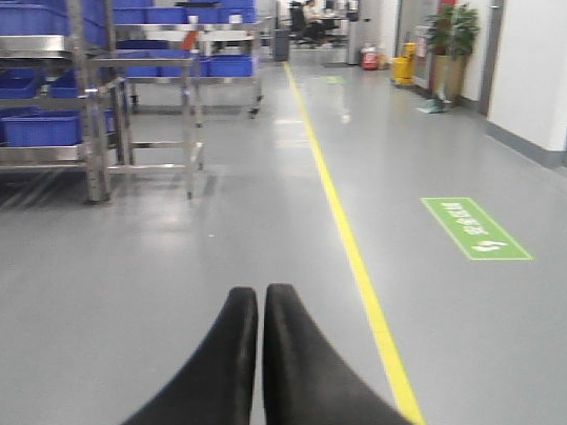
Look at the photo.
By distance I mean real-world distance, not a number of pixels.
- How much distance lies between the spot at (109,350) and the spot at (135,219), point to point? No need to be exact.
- Around 1.1 m.
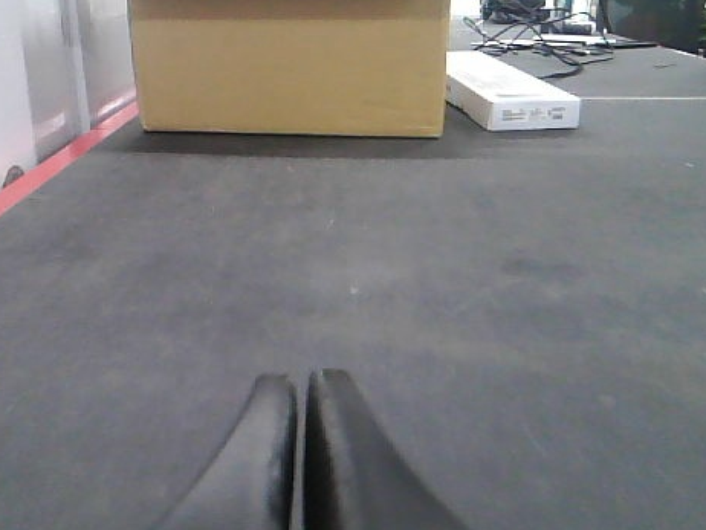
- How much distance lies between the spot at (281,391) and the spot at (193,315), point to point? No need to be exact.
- Around 0.5 m.
